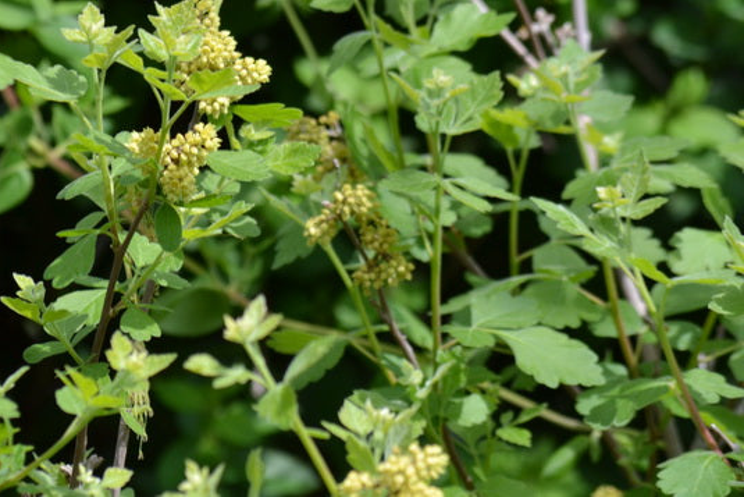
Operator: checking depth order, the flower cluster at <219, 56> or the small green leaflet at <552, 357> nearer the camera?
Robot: Between the flower cluster at <219, 56> and the small green leaflet at <552, 357>, the one that comes first in depth is the flower cluster.
